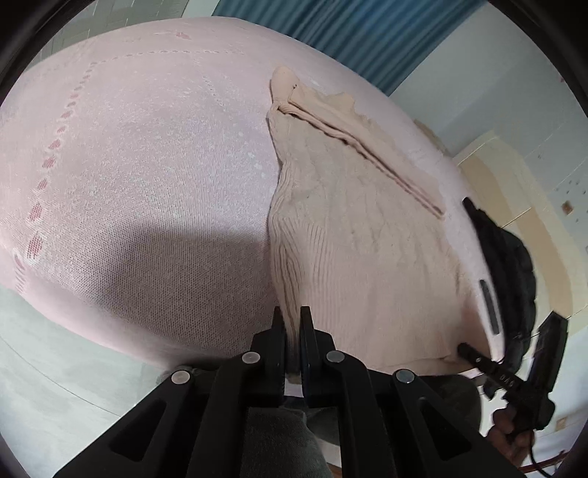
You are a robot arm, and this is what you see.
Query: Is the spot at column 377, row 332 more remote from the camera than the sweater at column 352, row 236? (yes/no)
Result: no
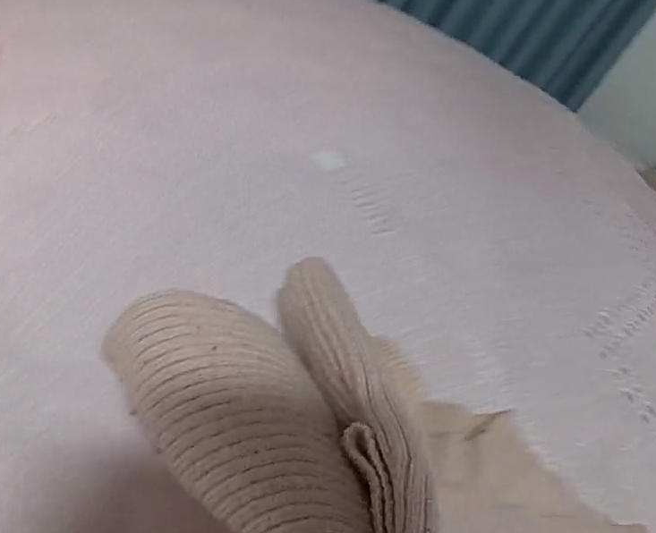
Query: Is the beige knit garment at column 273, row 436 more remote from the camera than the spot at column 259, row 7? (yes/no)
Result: no
